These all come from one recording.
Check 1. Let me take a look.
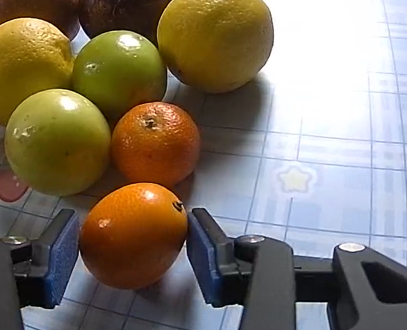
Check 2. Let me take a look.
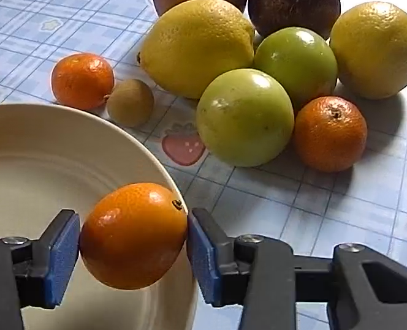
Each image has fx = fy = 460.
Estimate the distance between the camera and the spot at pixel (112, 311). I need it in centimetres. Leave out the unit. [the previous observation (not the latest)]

16.7

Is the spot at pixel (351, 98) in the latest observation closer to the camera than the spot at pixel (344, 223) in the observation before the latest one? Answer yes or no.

no

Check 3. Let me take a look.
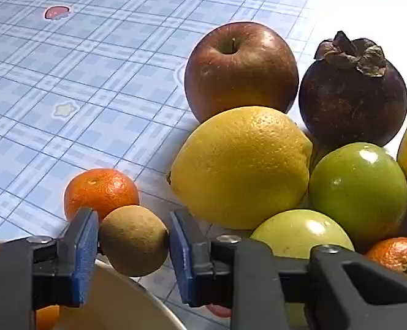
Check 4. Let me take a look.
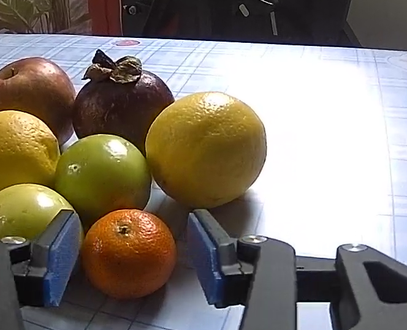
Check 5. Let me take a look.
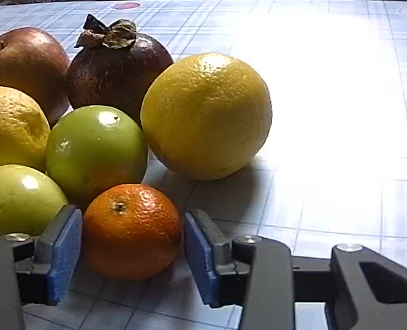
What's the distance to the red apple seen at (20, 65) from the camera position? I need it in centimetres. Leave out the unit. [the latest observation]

22.5

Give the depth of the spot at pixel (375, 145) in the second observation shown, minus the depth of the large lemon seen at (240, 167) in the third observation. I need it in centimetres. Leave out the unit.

5.1

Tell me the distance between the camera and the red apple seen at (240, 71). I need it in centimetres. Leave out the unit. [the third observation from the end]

22.5

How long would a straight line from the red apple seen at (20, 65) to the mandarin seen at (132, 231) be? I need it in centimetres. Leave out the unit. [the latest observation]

13.6

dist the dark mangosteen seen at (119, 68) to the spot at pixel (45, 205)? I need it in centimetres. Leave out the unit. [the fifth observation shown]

8.9

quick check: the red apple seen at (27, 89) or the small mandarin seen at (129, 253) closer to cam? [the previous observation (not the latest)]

small mandarin

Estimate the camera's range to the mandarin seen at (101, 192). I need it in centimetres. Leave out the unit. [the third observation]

21.1

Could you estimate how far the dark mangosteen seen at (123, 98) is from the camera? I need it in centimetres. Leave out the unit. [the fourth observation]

24.0

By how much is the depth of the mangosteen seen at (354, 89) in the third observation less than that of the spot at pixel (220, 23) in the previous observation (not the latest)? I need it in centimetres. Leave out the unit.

90.5

